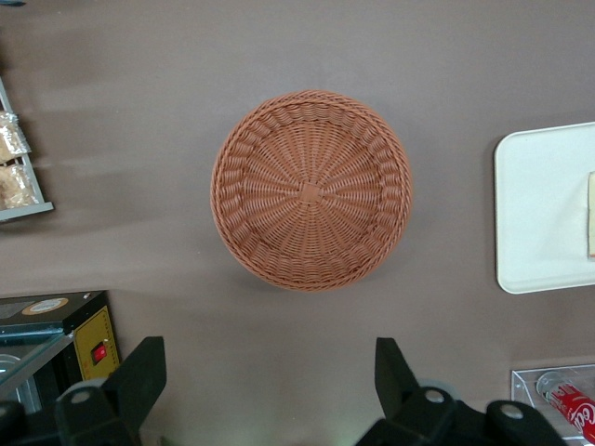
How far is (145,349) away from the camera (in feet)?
0.44

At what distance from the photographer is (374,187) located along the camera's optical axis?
559 mm

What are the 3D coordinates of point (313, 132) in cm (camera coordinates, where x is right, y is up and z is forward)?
(2.1, 14.4, 54.4)

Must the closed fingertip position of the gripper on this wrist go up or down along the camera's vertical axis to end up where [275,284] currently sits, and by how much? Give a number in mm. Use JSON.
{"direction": "down", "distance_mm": 35}

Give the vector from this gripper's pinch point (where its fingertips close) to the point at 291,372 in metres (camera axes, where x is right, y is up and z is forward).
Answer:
(-0.003, -0.206, 0.480)

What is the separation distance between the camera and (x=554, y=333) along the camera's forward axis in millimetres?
623

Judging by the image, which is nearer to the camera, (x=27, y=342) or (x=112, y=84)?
(x=27, y=342)

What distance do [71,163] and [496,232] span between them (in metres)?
0.70

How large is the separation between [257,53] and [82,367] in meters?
0.53

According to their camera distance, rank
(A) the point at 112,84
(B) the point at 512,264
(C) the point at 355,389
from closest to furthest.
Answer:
(A) the point at 112,84
(B) the point at 512,264
(C) the point at 355,389

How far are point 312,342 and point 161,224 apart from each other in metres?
0.33

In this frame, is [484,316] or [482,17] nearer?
[482,17]

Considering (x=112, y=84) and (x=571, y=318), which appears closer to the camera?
(x=112, y=84)

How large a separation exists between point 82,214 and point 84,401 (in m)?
0.57

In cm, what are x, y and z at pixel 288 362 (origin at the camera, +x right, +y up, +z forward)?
(-2.0, -24.0, 64.0)

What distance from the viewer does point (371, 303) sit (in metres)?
0.61

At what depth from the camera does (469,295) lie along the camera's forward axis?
61.1 centimetres

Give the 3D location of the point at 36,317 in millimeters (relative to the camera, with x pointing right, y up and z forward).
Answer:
(-384, -131, 523)

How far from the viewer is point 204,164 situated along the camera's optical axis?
570 millimetres

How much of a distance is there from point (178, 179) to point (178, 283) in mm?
176

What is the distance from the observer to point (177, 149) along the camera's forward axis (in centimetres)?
56.5

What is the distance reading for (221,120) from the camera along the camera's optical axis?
1.821 feet

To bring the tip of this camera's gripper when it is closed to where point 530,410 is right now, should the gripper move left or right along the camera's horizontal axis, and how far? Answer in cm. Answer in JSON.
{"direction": "right", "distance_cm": 7.4}

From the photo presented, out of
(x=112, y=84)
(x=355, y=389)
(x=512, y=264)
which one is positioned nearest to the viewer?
(x=112, y=84)

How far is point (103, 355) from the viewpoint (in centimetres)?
58.3

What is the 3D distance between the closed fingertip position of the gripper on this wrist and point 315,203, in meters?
0.41

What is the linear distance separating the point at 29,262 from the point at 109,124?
0.908 feet
